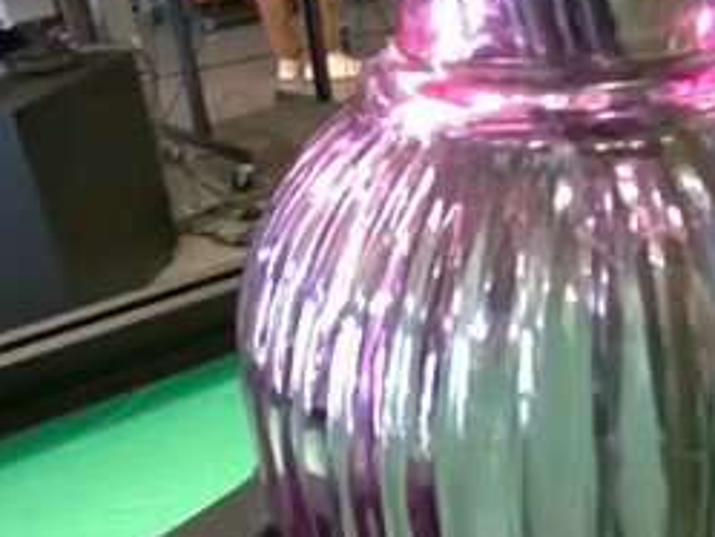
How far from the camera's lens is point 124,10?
2.802 m

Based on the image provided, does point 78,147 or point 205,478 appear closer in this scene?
point 205,478

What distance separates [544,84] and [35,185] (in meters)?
2.134

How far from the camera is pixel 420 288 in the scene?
7.0 cm

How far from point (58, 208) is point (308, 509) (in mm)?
2191

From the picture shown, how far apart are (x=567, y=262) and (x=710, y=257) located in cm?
1.1

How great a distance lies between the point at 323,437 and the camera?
7.5cm

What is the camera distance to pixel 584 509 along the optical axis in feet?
0.217

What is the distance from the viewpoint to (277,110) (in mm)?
3643

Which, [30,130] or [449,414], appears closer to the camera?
[449,414]

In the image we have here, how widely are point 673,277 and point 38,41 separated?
2.803 metres

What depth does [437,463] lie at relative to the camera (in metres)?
0.069

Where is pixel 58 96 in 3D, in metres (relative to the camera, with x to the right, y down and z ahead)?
(-0.657, -0.379, 2.201)

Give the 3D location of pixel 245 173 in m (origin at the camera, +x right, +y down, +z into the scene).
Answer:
(-0.359, -0.308, 3.193)

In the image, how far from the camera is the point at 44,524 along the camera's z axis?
22.0cm

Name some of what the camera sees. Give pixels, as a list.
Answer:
- pink ribbed glass vase [598, 394]

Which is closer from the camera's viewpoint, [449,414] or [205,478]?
[449,414]

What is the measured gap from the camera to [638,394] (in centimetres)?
6.4
